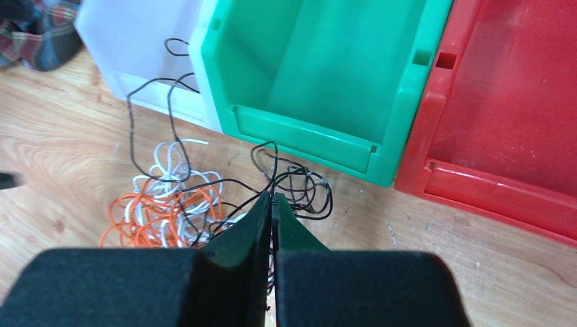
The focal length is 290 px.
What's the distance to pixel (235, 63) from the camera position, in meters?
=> approx. 0.188 m
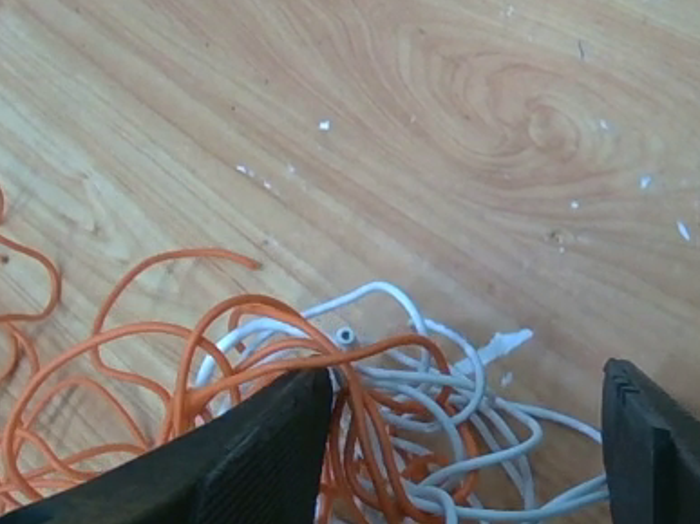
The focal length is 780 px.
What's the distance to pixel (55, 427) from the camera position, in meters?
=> approx. 0.226 m
